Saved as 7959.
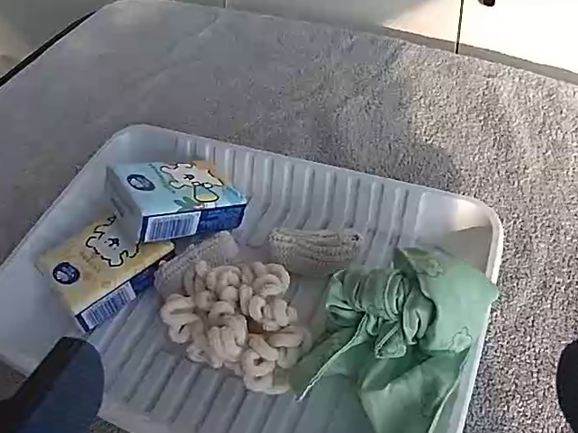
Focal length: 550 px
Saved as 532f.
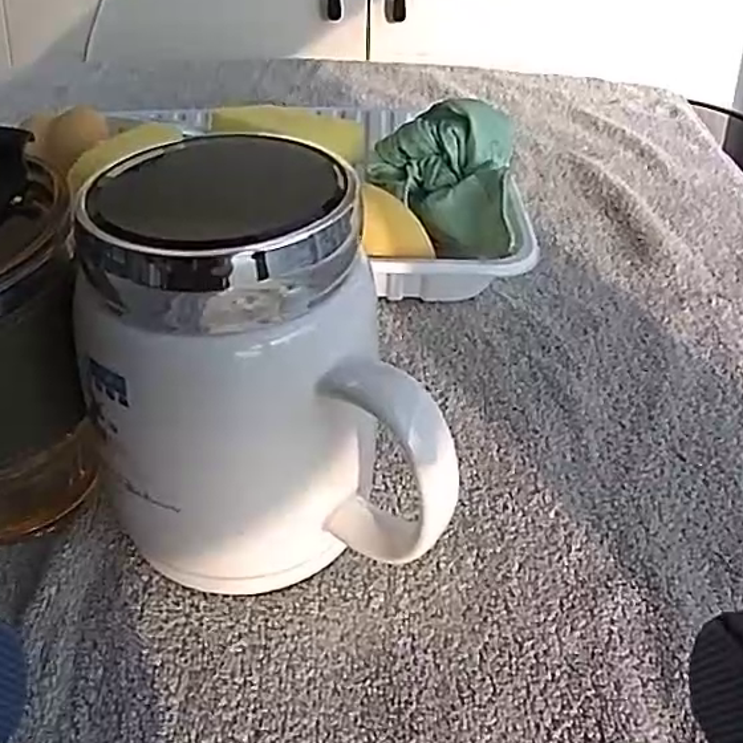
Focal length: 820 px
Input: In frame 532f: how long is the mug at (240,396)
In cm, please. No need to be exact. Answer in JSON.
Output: {"answer_cm": 14}
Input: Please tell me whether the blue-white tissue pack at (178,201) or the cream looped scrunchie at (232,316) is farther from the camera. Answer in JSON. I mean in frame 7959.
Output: {"answer": "blue-white tissue pack"}
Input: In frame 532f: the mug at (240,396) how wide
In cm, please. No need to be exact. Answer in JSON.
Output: {"answer_cm": 8}
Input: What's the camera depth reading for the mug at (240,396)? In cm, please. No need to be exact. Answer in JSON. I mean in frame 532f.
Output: {"answer_cm": 20}
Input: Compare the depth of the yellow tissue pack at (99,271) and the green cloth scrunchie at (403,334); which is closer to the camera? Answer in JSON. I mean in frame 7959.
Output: {"answer": "green cloth scrunchie"}
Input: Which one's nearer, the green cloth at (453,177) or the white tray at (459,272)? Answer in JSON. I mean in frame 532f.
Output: {"answer": "white tray"}
